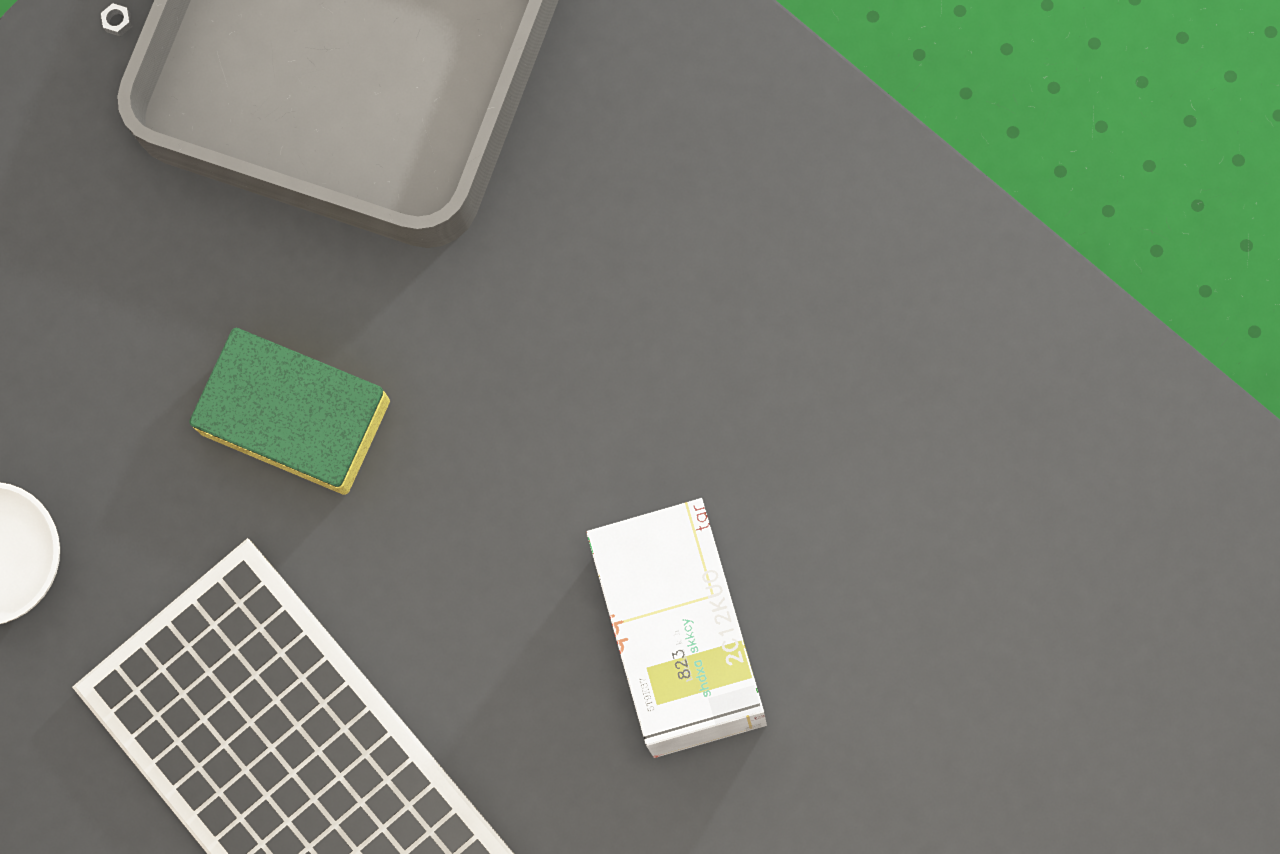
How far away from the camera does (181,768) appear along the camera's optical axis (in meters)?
1.565

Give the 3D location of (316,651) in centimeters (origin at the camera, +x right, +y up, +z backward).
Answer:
(-18.3, -12.7, -157.4)

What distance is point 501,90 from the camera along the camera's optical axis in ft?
5.294

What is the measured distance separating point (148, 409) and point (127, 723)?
186 mm

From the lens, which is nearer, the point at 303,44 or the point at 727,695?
the point at 727,695

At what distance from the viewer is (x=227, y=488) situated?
63.61 inches

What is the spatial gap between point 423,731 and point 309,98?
38.5 centimetres

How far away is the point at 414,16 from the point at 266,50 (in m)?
0.091

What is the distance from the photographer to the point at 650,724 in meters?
1.500

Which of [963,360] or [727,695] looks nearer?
[727,695]

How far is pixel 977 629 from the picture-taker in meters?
1.568

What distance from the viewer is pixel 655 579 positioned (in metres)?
1.517

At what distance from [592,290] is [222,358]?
8.57 inches

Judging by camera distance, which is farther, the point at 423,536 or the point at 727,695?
the point at 423,536

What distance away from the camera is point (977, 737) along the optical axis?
155.5cm

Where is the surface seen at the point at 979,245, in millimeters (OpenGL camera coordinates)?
(197, 105, -1616)

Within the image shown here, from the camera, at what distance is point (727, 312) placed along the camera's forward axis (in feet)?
5.307
